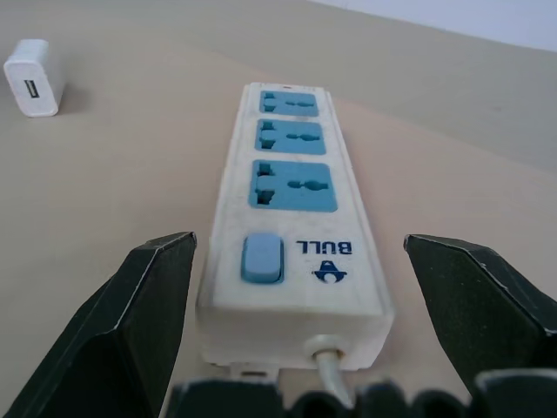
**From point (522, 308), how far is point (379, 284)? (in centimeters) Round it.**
I'd say 4 centimeters.

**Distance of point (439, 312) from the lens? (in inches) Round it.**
It's 3 inches away.

